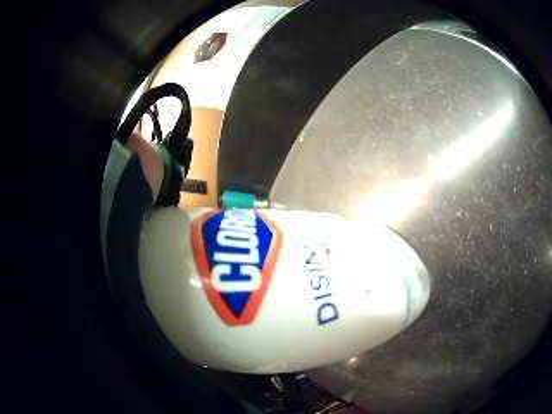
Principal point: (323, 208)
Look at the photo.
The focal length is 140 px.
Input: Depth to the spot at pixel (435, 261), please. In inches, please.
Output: 3.2 in
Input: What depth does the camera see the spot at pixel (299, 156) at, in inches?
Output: 12.1 in
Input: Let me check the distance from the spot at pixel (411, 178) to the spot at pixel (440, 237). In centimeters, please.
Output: 5.8 cm
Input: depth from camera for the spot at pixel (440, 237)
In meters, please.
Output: 0.083 m
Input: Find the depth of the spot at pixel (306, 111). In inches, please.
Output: 10.5 in
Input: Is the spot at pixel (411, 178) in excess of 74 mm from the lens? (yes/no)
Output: yes
